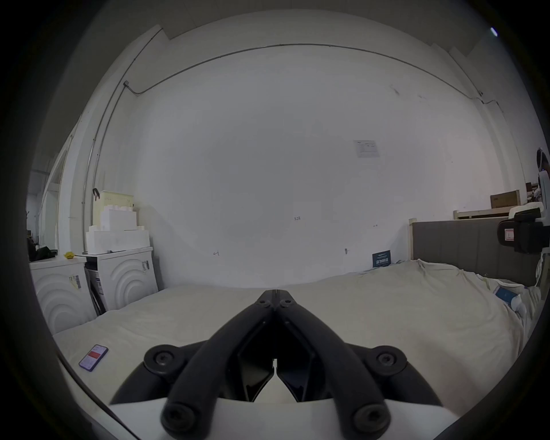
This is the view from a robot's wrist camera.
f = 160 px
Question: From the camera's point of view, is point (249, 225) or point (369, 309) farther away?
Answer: point (249, 225)

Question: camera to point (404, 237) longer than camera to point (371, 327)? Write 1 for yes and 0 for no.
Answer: 1

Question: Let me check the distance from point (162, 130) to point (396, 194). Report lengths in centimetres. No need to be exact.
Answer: ~236 cm

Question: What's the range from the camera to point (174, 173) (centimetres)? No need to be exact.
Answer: ~126 cm

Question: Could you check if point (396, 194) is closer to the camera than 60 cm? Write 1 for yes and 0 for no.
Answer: 0

